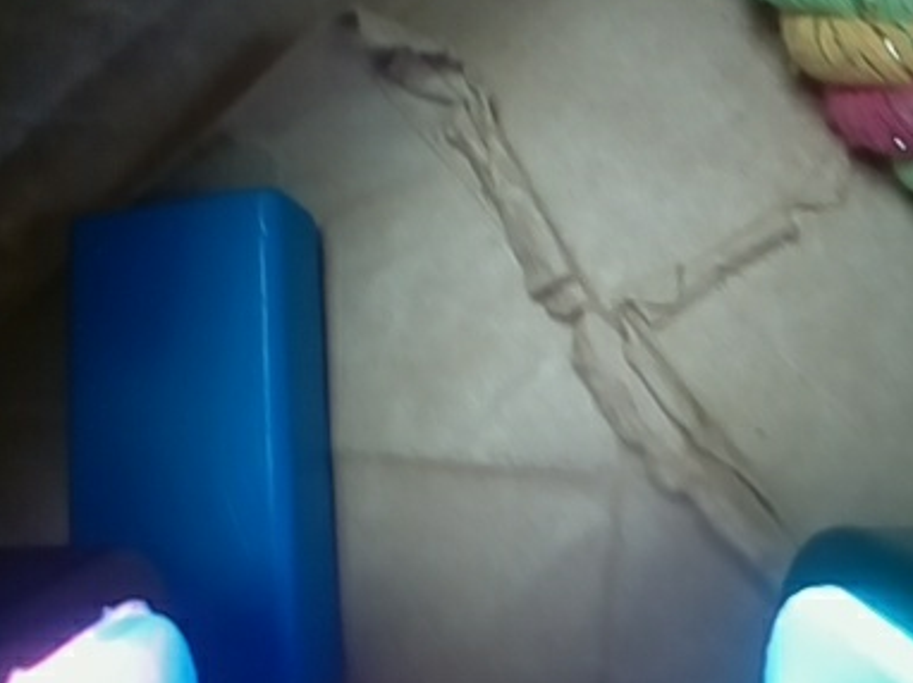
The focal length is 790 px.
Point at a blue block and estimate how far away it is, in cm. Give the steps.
Pixel: (199, 402)
Endpoints: (71, 464), (329, 451)
Size in the image = √((329 − 71)² + (464 − 451)²) = 258 px
True size ≈ 3.3 cm
Distance = focal length × true size / size in the image = 790 × 3.3 / 258 = 10.1 cm
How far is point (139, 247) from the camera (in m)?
0.102
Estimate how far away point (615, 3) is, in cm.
11.4
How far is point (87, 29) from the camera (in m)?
0.114
